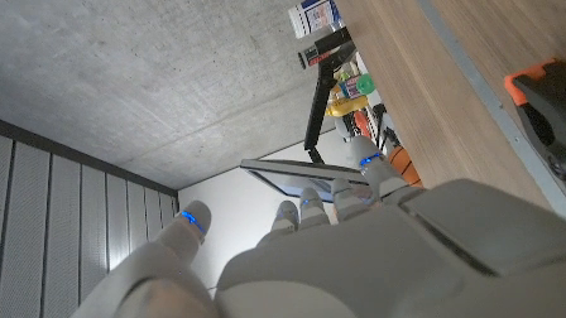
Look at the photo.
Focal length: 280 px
How far from the camera would you say the spot at pixel x=8, y=144 is?

121.7 cm

Give an estimate of the distance between the spot at pixel x=415, y=32 and the spot at pixel x=72, y=38.

121.8 cm

What's the straight distance from the spot at pixel x=378, y=37 over to the spot at pixel x=56, y=59?

126.0 cm

What's the camera's distance to the spot at pixel x=72, y=38?

99.4 cm

